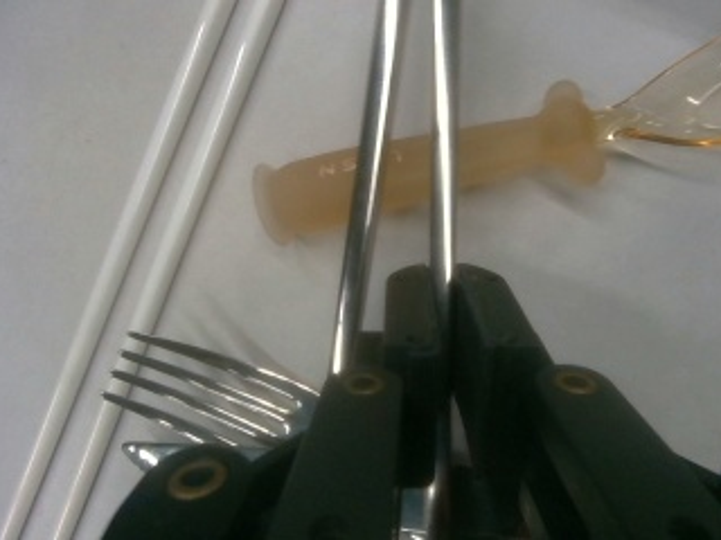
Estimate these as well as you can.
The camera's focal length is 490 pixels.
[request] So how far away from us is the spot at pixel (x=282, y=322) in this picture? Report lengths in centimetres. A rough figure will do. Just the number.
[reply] 13
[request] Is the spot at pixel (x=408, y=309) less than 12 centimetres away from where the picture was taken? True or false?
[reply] true
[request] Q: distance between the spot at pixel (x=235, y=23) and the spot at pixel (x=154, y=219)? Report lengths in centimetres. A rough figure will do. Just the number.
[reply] 7
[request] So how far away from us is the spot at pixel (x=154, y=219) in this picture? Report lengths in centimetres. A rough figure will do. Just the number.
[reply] 15
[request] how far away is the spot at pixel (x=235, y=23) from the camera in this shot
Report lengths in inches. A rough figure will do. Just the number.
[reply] 6
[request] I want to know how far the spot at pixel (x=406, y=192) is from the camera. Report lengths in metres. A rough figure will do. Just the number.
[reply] 0.10
